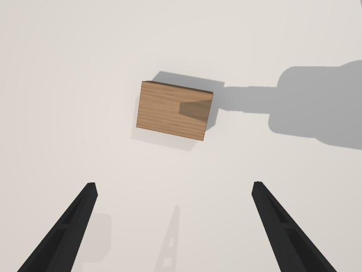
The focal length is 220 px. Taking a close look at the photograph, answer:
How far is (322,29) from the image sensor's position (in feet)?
0.76

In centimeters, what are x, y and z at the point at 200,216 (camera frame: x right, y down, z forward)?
(2.5, 10.8, 30.1)

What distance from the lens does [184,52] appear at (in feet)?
0.83

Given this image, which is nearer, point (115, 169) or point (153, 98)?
point (153, 98)

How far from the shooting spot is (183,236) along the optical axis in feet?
1.02

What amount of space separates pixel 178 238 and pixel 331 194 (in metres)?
0.20

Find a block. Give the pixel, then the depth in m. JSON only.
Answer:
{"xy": [173, 109], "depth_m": 0.229}

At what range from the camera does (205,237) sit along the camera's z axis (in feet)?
1.01

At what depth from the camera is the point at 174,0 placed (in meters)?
0.24

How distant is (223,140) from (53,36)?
241mm

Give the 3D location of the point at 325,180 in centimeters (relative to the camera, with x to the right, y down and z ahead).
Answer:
(16.7, 5.2, 26.9)

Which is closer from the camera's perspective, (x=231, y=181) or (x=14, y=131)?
(x=231, y=181)

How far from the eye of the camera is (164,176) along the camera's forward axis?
0.960ft

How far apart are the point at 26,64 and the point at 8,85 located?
41 millimetres

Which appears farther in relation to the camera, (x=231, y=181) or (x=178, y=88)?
(x=231, y=181)

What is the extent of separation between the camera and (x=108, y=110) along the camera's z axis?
0.917 ft

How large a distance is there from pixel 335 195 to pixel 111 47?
0.32 metres

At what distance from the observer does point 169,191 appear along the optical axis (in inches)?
11.70
